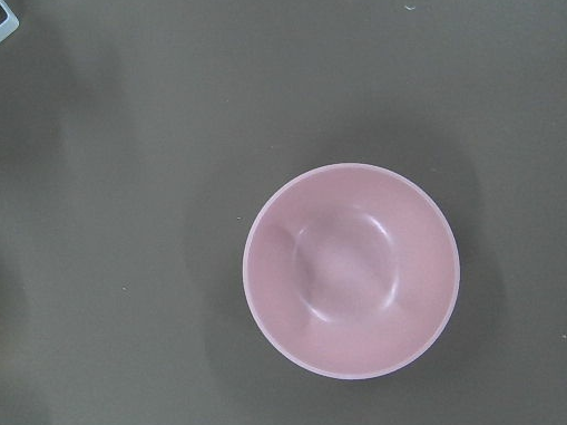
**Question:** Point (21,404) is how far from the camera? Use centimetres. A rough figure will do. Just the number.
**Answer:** 38

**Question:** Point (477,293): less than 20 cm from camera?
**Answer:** No.

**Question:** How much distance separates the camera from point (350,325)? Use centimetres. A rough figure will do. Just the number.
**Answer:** 37

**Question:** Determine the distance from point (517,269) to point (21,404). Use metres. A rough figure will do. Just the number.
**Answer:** 0.38

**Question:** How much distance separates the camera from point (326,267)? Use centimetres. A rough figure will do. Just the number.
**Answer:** 37

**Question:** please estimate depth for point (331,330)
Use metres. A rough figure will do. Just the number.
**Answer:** 0.36

